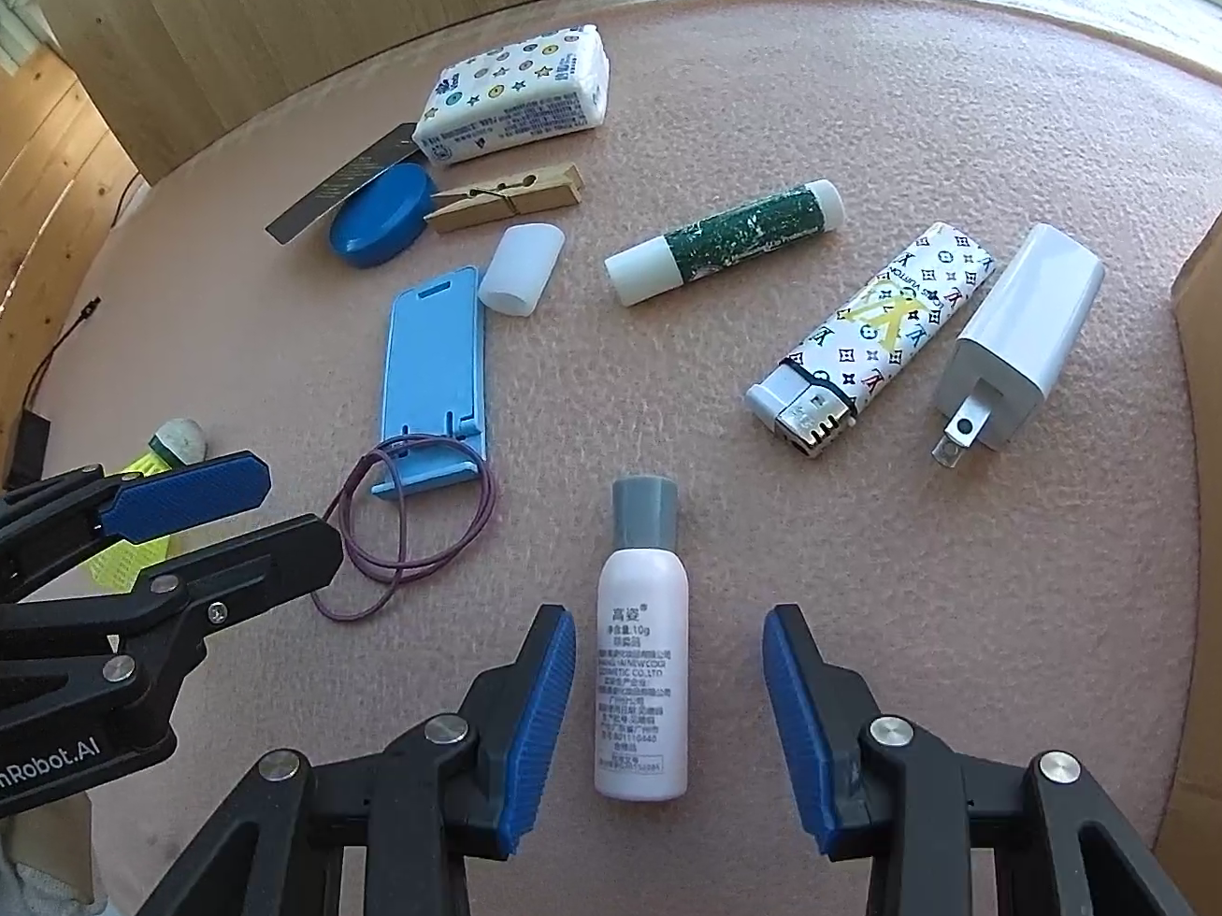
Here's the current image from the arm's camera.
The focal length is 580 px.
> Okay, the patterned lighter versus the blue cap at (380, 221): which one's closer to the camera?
patterned lighter
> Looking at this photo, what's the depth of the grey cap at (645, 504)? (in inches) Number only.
5.1
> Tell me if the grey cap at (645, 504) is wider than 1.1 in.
no
